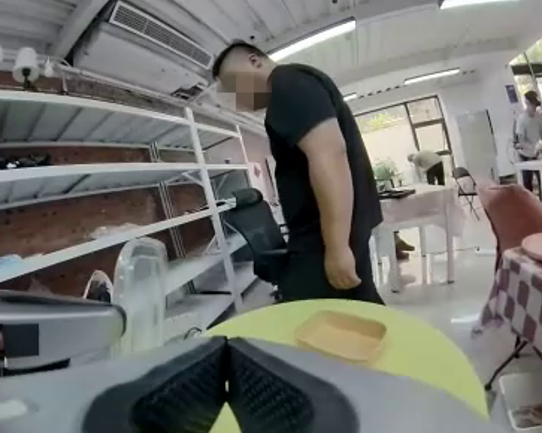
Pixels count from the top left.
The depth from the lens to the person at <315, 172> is 1.9 ft.
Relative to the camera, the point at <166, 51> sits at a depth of 6.0 ft.
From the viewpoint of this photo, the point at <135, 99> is 6.8 ft away.
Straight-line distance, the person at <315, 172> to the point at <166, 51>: 7.5 ft.
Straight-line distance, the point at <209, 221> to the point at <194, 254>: 2.4 ft.
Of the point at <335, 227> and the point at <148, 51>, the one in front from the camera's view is the point at <335, 227>.
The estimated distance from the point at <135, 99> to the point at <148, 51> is 2.1 ft.
